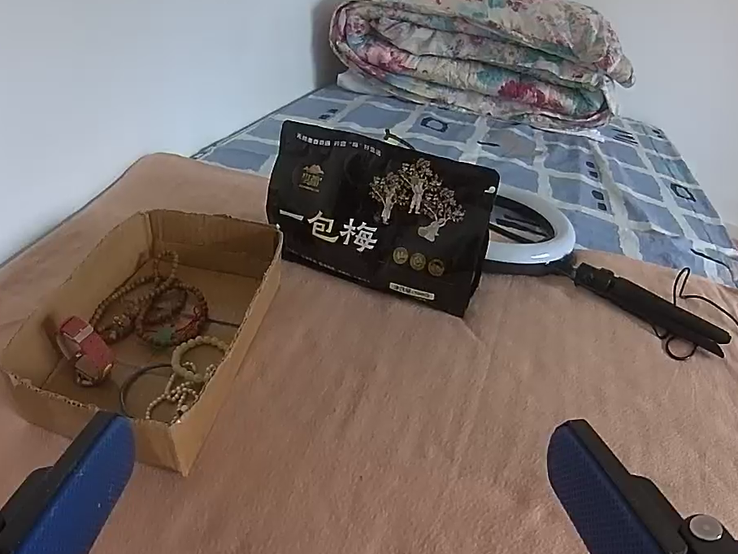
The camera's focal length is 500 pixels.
Q: Can you estimate how wide the black snack pouch at column 397, row 220 actually is? Round it. Write numbers in words.
A: Six inches
Q: I want to know how far the black snack pouch at column 397, row 220 is from the camera. Round it. Write numbers in words.
A: Nineteen inches
Q: Along the viewing direction, how far away is the shallow cardboard box at column 226, row 257? Round it. Write numbers in words.
A: Twenty-one inches
